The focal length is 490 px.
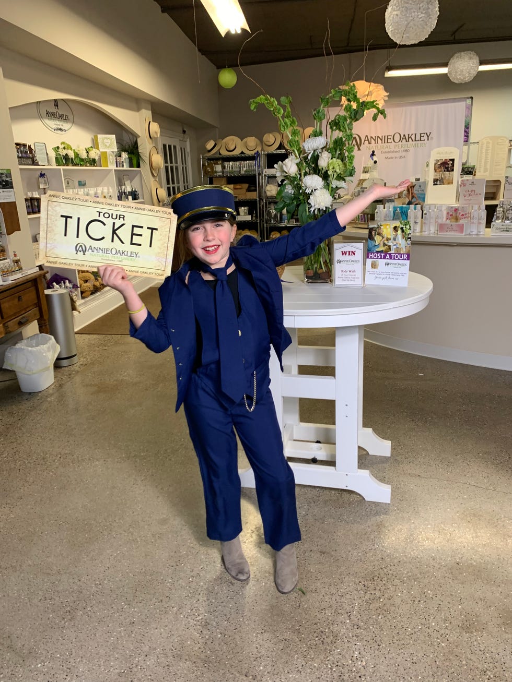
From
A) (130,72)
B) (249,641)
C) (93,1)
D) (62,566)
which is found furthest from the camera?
(130,72)

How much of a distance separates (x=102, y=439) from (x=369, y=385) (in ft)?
6.02

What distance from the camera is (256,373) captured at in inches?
66.4

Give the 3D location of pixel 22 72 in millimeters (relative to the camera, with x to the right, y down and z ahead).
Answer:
(-2071, -2383, 4344)

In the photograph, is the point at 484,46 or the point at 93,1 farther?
the point at 484,46

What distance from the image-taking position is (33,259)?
414cm

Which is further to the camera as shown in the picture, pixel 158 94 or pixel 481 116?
pixel 481 116

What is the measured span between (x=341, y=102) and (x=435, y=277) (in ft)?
6.85

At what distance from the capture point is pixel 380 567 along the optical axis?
1852 mm

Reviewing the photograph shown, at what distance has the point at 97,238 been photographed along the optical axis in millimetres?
1312

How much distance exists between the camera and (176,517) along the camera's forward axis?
7.25 ft

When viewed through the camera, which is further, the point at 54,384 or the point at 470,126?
the point at 470,126

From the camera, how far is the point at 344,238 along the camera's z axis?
4465 millimetres

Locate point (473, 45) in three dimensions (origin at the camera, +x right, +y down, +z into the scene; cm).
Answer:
(378, -516, 855)

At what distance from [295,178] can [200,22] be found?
20.5 feet

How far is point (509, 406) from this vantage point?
3.09 meters

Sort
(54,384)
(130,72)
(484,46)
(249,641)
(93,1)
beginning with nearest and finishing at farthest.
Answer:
(249,641)
(54,384)
(93,1)
(130,72)
(484,46)

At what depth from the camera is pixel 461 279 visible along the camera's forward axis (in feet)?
12.2

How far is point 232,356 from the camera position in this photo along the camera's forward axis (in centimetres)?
156

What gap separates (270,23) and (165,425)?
673 centimetres

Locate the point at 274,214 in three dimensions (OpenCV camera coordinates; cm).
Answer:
(32, -218, 842)

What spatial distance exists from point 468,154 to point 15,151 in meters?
7.91

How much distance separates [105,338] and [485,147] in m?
7.24
